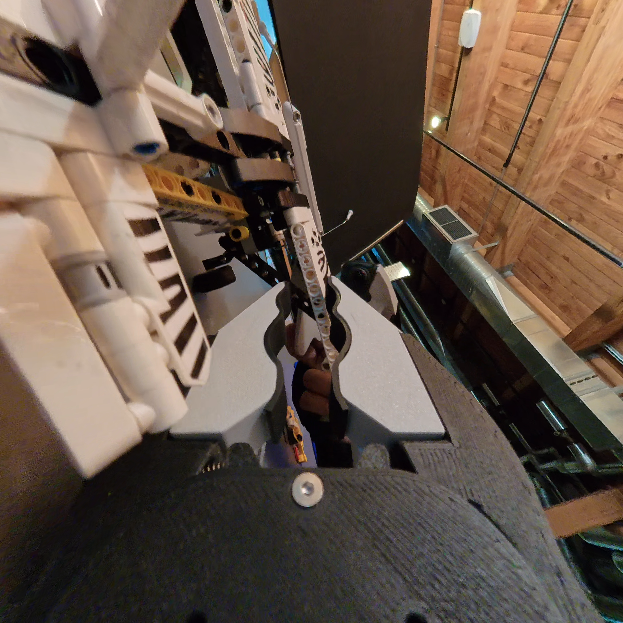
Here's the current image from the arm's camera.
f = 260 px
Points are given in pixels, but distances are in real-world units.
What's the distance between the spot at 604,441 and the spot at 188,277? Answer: Roughly 3.16 m in a straight line.
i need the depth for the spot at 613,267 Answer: Approximately 2.33 m.
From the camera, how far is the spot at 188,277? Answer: The spot at 188,277 sits about 0.20 m away.
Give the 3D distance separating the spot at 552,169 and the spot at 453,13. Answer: Looks like 2.37 m.
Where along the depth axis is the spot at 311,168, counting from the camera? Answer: Maybe 0.43 m.
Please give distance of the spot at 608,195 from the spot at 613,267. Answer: roughly 0.62 m
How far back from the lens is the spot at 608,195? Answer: The depth is 2.20 m.
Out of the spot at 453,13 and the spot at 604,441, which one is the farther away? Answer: It would be the spot at 453,13.
